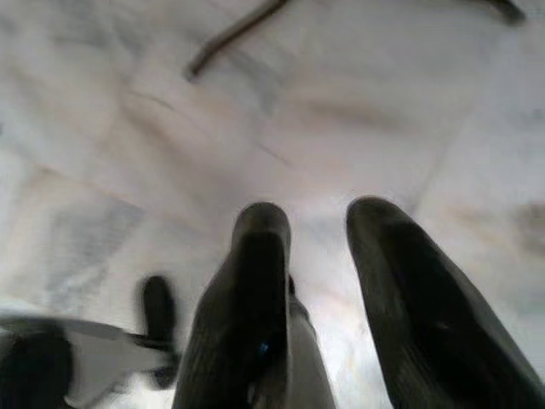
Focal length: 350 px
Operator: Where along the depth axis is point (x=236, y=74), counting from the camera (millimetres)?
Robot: 656
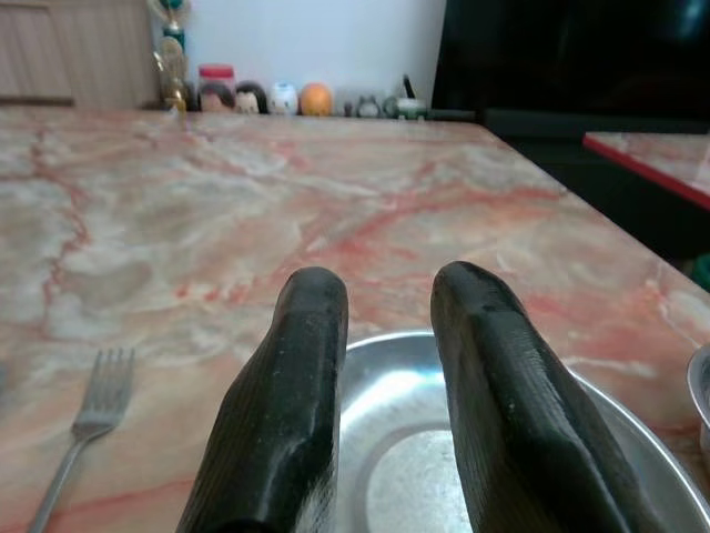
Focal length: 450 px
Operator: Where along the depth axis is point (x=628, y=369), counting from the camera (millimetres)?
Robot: 301
